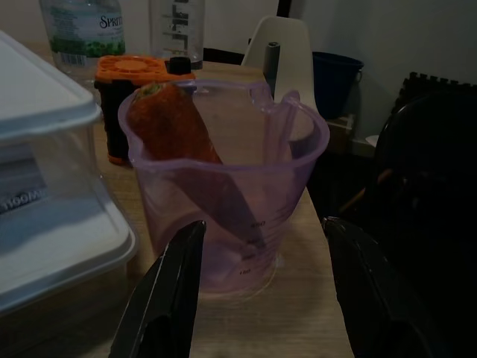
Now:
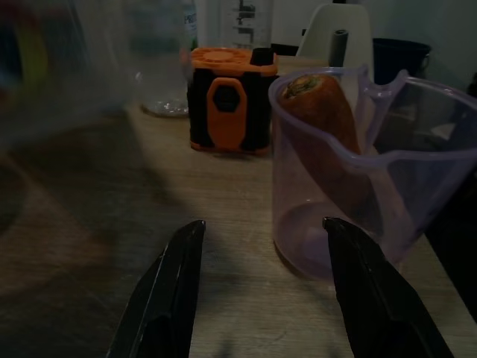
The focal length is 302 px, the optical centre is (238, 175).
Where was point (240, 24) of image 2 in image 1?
[174, 31]
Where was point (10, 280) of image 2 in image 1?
out of view
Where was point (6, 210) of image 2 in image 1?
out of view
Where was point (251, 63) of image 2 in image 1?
[169, 72]
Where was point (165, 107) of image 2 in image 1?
hidden
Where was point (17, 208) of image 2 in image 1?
out of view
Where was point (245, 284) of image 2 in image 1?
hidden
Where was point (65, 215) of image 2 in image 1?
out of view
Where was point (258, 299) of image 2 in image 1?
hidden
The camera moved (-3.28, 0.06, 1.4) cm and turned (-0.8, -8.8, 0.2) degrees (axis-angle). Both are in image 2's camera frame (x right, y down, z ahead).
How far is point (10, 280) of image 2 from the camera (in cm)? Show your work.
Match in image 1: out of view, so can't triangulate
Depth by eye ≈ 19.2 cm
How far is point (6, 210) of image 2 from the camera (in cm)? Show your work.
Match in image 1: out of view, so can't triangulate
Depth by eye ≈ 24.1 cm
